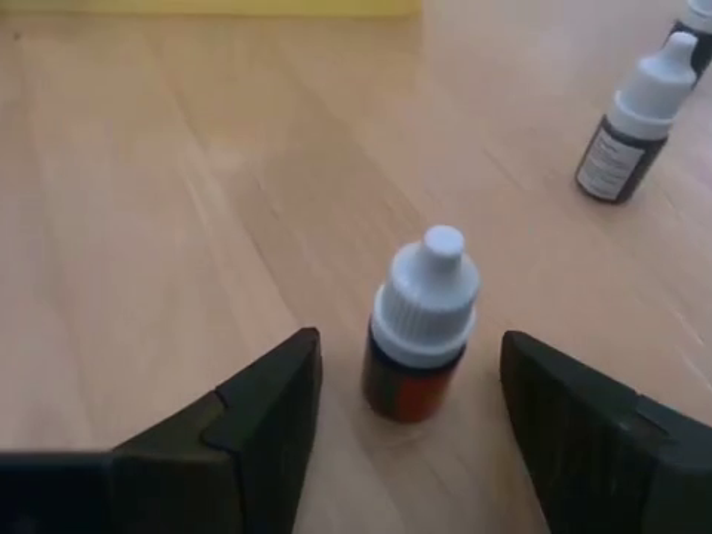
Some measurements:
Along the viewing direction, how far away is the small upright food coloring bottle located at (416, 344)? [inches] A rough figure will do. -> 3 inches.
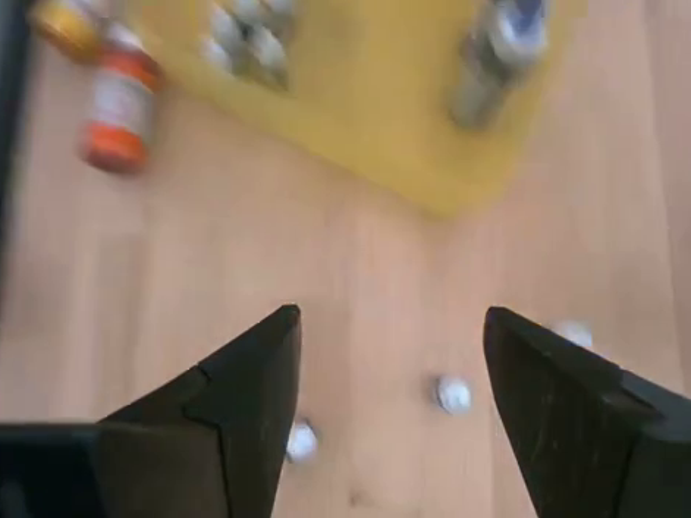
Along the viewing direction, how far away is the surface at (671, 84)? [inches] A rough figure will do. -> 15 inches.
